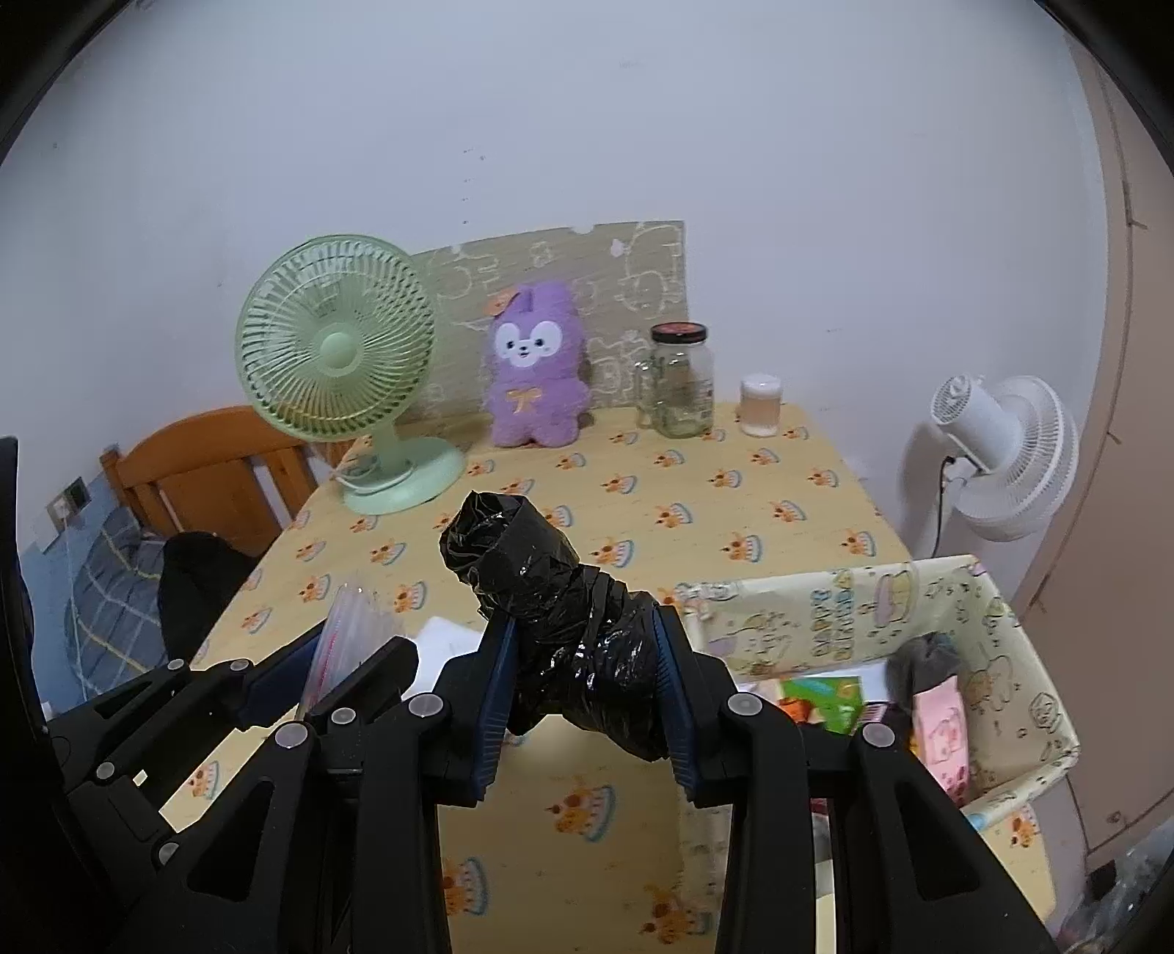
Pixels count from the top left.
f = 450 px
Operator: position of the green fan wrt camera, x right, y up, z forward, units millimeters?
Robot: (-229, 130, 366)
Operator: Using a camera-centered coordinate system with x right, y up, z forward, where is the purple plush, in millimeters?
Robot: (-60, 175, 549)
